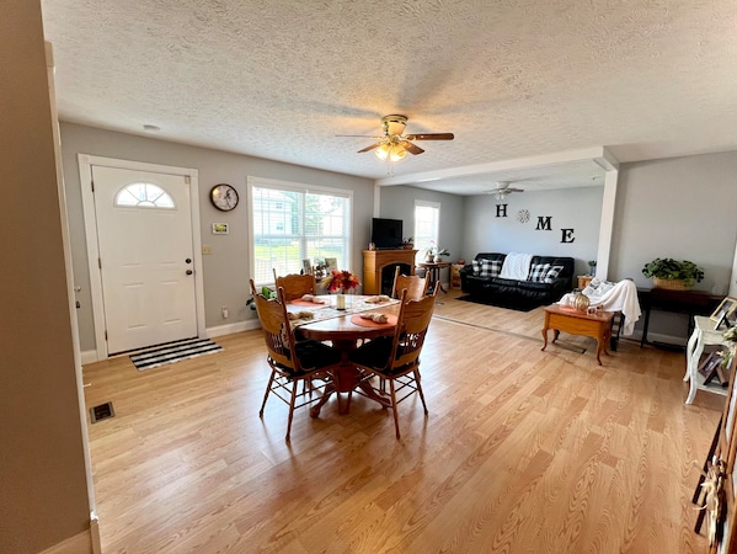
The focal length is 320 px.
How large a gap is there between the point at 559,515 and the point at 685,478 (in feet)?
2.94

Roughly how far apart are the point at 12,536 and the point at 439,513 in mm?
1747

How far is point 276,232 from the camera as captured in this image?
4540mm

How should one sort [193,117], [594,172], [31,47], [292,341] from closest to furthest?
[31,47]
[292,341]
[193,117]
[594,172]

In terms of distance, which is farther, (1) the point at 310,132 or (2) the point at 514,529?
(1) the point at 310,132

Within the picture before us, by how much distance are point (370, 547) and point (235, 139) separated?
3.60 m

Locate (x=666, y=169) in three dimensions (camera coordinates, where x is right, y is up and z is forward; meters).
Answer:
(3.73, 1.36, 4.03)

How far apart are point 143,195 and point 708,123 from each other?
17.8 feet

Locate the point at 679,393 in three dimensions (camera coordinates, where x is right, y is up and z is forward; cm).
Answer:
(272, -101, 287)

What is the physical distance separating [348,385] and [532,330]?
3255 millimetres

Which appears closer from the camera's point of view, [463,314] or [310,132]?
[310,132]

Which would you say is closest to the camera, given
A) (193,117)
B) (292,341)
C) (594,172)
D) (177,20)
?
(177,20)

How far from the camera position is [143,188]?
3.40 m

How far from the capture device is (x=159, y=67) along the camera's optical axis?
6.17ft

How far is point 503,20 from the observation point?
144cm

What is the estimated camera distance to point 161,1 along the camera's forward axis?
134 cm

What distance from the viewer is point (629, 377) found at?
3.18 metres

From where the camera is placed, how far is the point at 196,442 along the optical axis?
209 cm

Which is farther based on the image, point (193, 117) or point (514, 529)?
point (193, 117)

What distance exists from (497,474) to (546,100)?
8.32 ft

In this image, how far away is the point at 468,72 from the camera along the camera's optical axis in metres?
1.92

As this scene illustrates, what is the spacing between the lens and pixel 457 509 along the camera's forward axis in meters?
1.66

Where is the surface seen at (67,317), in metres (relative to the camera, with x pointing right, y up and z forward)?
(-1.17, -0.15, 1.22)
